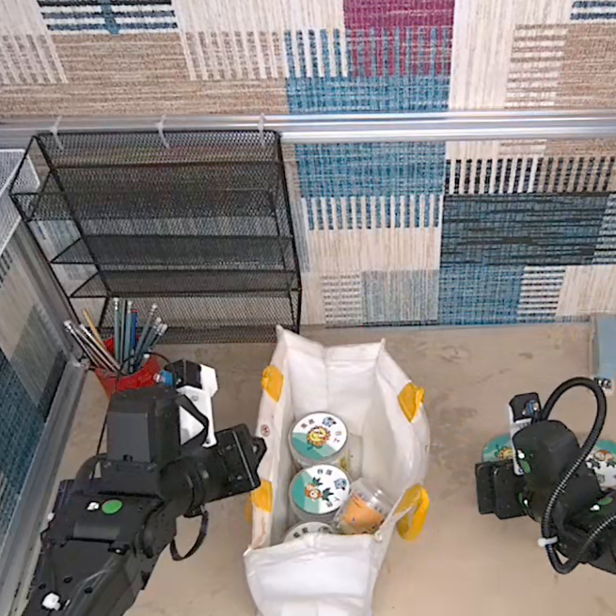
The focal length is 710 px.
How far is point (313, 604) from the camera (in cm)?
89.2
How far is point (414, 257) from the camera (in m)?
1.165
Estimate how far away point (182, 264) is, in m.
1.154
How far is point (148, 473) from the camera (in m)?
0.606
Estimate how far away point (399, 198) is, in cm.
108.1
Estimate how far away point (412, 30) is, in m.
0.874
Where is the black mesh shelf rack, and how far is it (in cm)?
(118, 214), 109.0 cm
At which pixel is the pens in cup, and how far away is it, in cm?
(133, 343), 106.6 cm
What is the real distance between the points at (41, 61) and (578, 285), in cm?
85.4
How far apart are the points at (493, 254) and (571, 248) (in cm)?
12.5
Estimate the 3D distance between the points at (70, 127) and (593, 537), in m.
0.835
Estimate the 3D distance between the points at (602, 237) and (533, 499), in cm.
53.9
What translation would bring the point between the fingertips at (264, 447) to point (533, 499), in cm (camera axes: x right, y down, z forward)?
30.4, 5.8, -1.9
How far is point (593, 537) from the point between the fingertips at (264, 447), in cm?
37.4
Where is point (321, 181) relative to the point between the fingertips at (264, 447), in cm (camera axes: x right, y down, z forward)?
4.2, -37.6, 23.3
